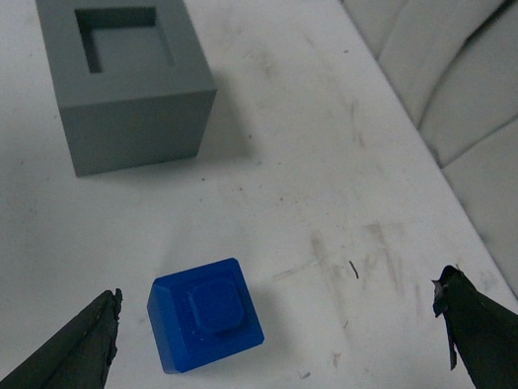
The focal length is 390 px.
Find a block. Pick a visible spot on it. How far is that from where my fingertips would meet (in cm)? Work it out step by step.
Where the fingertips would meet: pixel (262, 293), depth: about 10.0 cm
Block: pixel (135, 87), depth: about 22.1 cm
Ahead = object depth - fingertip depth = 22.1 - 10.0 = 12.1 cm
Right of the fingertips: about -6.2 cm
Down from the fingertips: about -8.9 cm
Total distance = sqrt(ahead^2 + right^2 + down^2) = sqrt(12.1^2 + (-6.2)^2 + (-8.9)^2) = 16.2 cm
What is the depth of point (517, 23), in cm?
25.1
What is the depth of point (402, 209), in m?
0.334
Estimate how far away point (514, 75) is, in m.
0.264
